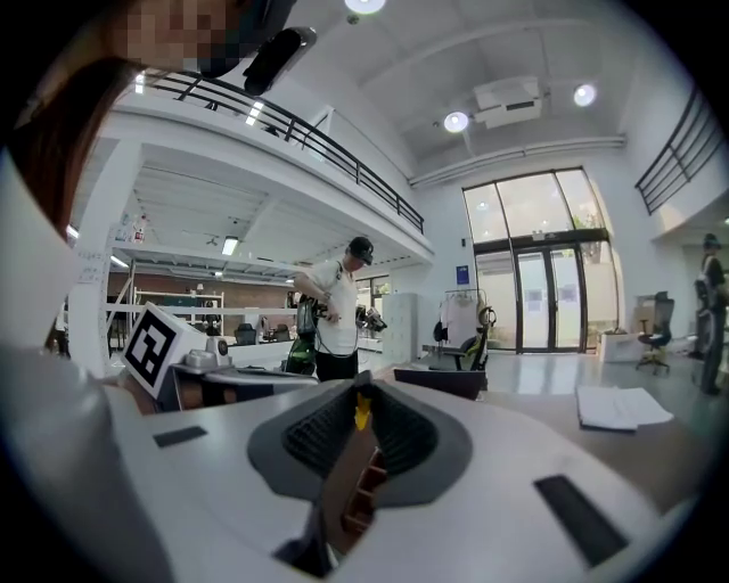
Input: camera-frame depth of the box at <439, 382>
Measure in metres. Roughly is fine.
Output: 0.5 m
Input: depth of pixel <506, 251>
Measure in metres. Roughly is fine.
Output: 3.3 m
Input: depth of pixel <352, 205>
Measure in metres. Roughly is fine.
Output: 2.1 m
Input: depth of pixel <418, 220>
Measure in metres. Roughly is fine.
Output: 4.1 m
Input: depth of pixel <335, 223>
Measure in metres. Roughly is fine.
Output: 2.7 m
